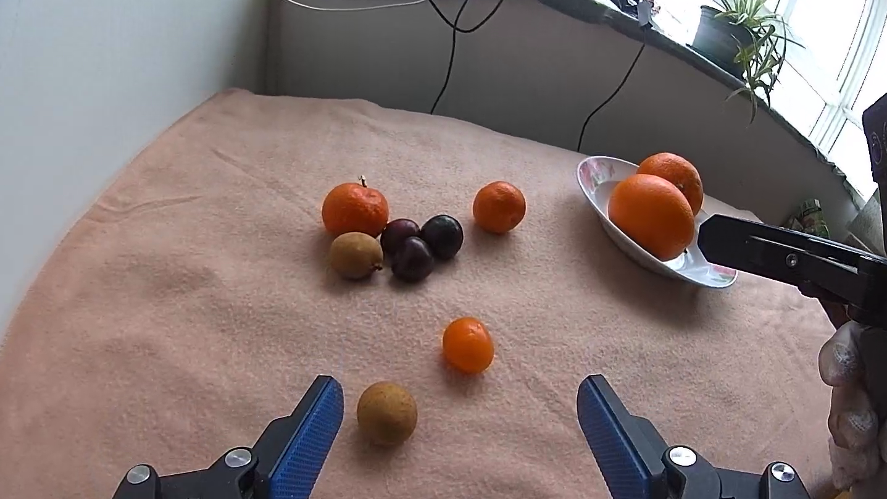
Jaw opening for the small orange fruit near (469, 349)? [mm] That'd be about 24 millimetres.
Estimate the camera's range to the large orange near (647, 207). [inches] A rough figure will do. Looks like 10 inches.
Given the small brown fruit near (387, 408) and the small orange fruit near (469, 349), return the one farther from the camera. It would be the small orange fruit.
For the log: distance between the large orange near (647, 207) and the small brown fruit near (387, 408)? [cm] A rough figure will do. Somewhere around 23 centimetres.
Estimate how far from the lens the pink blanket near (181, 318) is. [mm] Maybe 154 millimetres.
